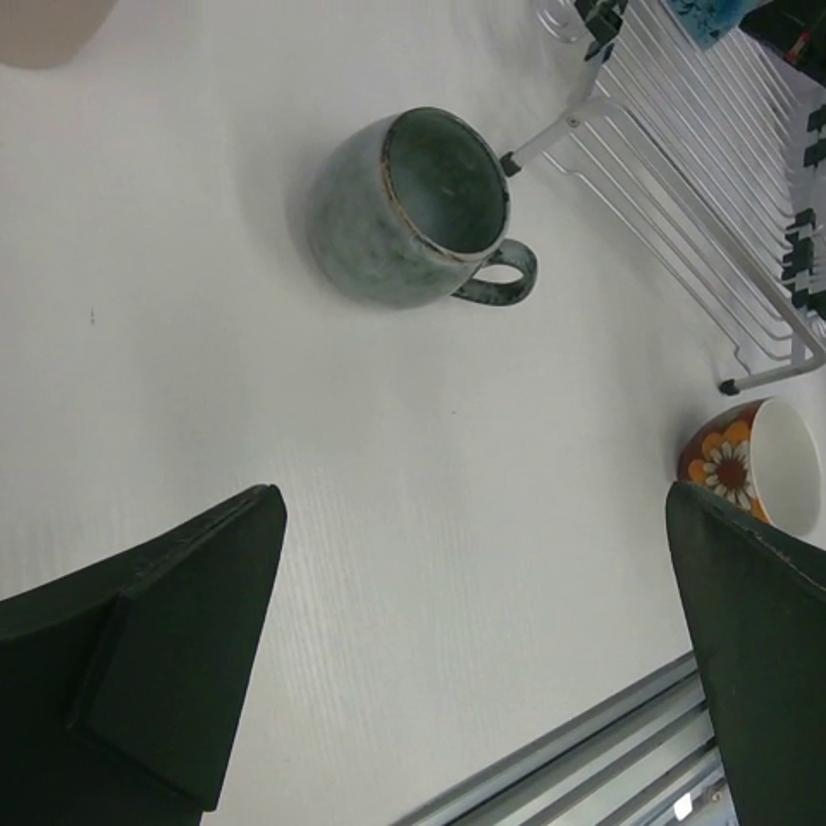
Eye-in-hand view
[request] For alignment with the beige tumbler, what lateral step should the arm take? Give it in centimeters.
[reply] 18 cm left.
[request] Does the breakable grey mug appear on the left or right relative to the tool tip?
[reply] Left.
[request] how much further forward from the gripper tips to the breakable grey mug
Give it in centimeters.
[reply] About 18 cm.
